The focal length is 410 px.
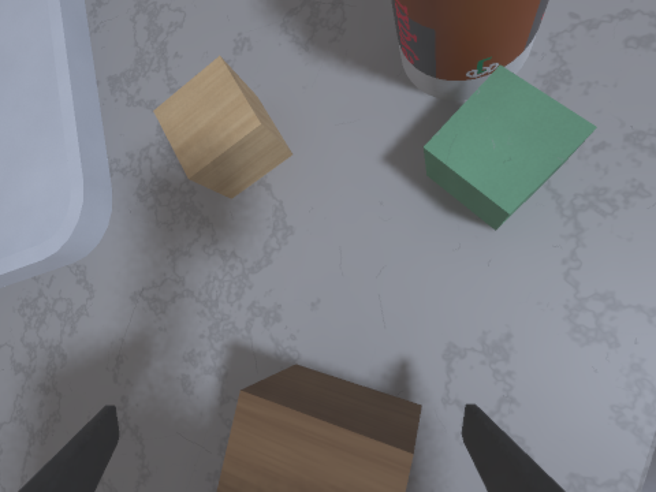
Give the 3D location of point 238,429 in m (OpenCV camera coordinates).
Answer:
(-0.025, 0.051, 0.113)

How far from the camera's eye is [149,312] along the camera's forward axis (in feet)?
0.588

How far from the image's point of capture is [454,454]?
0.143 metres

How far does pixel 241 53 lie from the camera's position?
0.182 meters

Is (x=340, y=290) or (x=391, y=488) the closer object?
(x=391, y=488)

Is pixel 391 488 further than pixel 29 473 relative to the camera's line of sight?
No

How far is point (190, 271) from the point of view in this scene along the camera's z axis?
176 millimetres

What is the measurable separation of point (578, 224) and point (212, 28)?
17.0 centimetres

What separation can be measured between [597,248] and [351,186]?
0.271 feet

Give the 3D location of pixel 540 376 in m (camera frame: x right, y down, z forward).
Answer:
(0.067, 0.042, 0.139)

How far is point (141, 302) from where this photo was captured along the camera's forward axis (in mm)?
181

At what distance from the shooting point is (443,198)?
153mm

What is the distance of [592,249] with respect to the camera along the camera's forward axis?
0.140 m

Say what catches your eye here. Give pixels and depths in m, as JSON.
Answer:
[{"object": "cube", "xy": [222, 131], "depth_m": 0.142}, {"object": "block", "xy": [319, 436], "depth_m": 0.107}]

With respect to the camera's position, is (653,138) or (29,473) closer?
(653,138)

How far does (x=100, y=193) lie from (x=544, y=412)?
196mm

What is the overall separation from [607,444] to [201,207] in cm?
16.6

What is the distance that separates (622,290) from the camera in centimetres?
13.7
